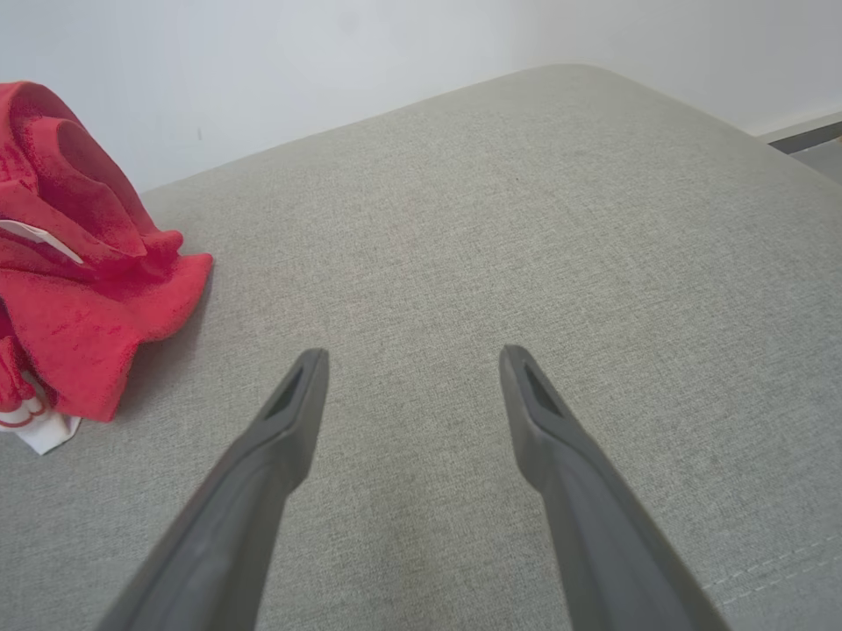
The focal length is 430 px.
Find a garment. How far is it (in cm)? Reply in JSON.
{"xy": [17, 255], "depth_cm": 19.3}
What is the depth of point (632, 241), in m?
0.237
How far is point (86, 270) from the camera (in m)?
0.215
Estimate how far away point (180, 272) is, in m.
0.269
